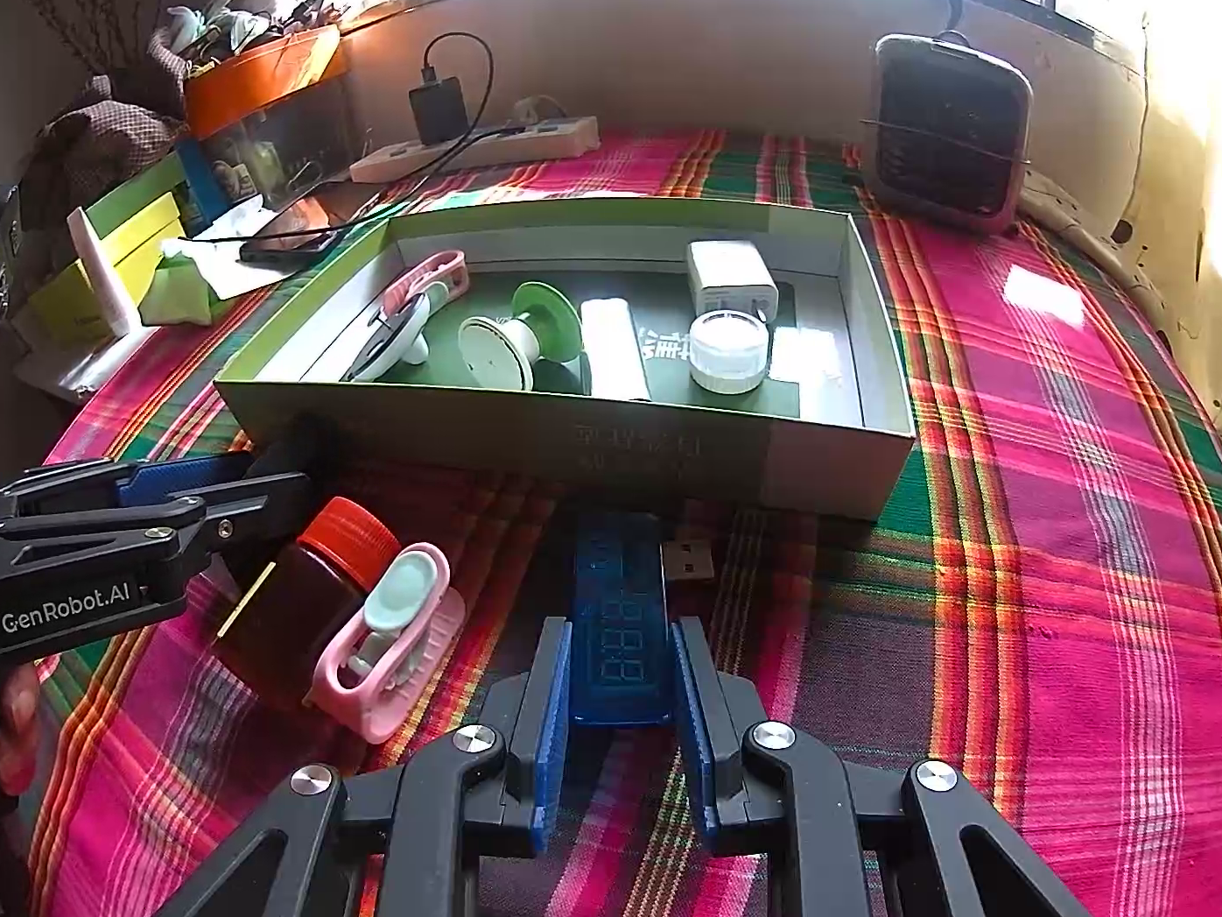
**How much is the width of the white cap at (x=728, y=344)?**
27 millimeters.

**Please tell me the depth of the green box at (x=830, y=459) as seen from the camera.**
131 millimeters.

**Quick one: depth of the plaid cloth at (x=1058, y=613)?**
118 millimeters.

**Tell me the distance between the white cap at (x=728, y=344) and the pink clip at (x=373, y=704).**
150 millimeters.

